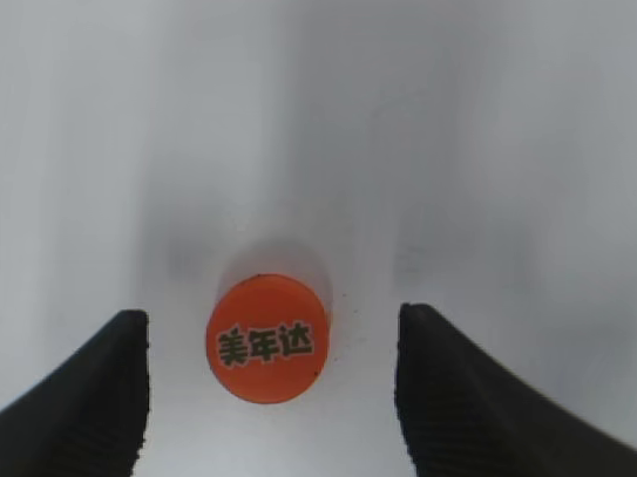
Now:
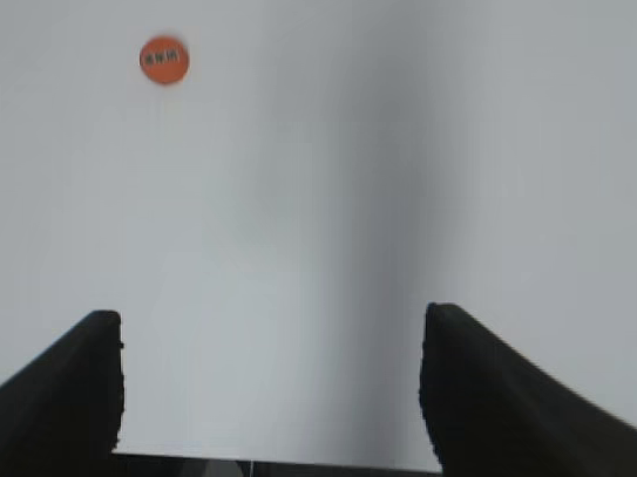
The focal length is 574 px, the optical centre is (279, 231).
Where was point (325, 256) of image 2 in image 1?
out of view
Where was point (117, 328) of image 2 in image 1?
on the gripper
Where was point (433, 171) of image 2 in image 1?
out of view
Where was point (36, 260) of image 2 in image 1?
out of view
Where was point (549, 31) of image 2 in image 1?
out of view
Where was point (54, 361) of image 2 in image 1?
on the gripper
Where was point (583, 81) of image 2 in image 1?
out of view
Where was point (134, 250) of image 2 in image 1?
out of view
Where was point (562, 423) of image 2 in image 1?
on the gripper
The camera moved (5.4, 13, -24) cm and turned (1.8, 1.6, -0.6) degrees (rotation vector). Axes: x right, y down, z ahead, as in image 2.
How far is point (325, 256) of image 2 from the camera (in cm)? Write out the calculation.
In image 1: out of view, so can't triangulate
Depth by eye ≈ 39.1 cm
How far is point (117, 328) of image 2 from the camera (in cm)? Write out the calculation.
In image 1: it moves with the camera, so can't triangulate
Depth by eye ≈ 11.8 cm
